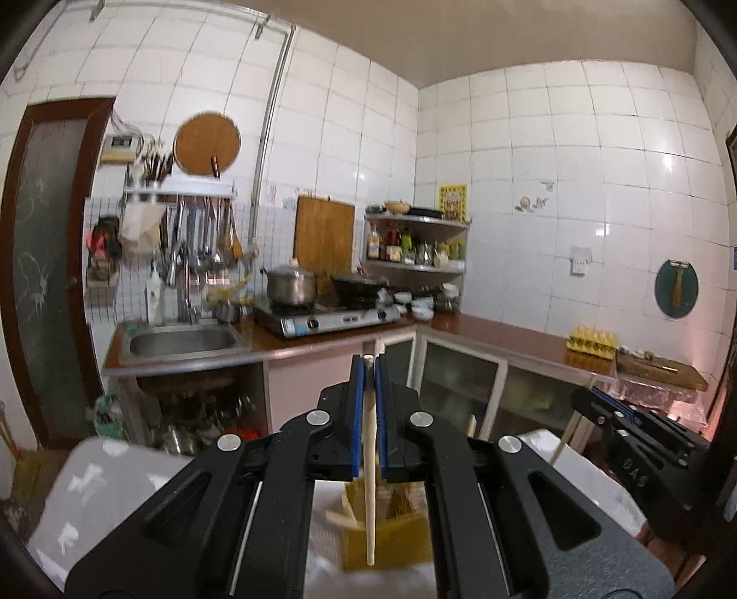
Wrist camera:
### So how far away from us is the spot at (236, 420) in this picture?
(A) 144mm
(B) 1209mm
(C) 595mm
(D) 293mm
(B)

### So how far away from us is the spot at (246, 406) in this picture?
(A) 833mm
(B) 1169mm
(B)

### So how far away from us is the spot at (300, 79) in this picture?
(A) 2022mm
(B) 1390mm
(B)

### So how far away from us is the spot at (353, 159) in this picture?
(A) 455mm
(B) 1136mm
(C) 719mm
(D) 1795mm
(D)

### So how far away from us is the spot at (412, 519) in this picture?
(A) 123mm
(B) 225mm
(B)

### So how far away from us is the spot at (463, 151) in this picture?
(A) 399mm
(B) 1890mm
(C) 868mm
(B)

